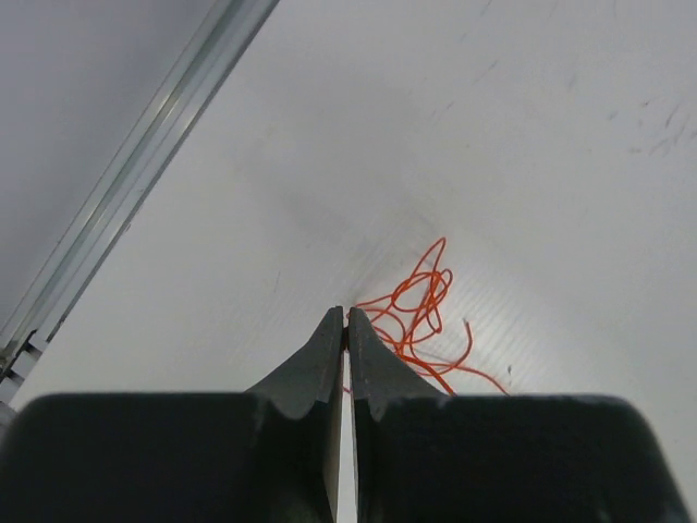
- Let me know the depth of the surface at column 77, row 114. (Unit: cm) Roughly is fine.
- 29 centimeters
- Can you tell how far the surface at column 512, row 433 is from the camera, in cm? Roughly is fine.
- 3 centimeters
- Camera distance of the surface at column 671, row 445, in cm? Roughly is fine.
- 30 centimeters
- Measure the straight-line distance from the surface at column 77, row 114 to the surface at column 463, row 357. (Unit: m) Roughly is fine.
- 0.32 meters
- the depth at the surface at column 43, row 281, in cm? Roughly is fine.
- 34 centimeters
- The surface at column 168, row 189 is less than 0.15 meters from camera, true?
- no
